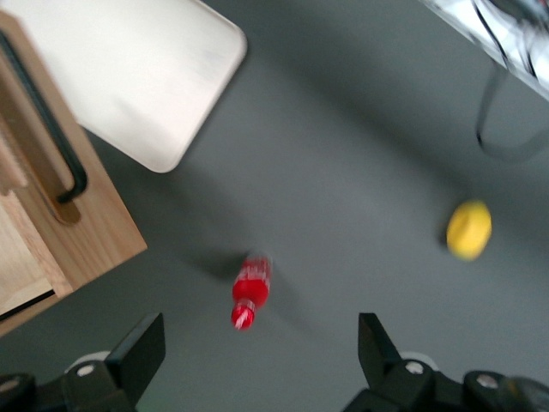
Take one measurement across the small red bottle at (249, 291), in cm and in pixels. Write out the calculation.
True span ≈ 5.1 cm
Opposite edges: (232, 289), (268, 294)
Span in pixels = √((268 − 232)² + (294 − 289)²) = 36 px
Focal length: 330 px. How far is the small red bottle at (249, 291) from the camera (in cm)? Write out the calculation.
Depth = focal length × true span ÷ span in pixels = 330 × 5.1 ÷ 36 = 46.7 cm
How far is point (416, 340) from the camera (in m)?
0.602
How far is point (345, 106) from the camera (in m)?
0.541
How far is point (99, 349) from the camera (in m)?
0.628
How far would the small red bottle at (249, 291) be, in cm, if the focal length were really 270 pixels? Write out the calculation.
Depth = focal length × true span ÷ span in pixels = 270 × 5.1 ÷ 36 = 38.2 cm
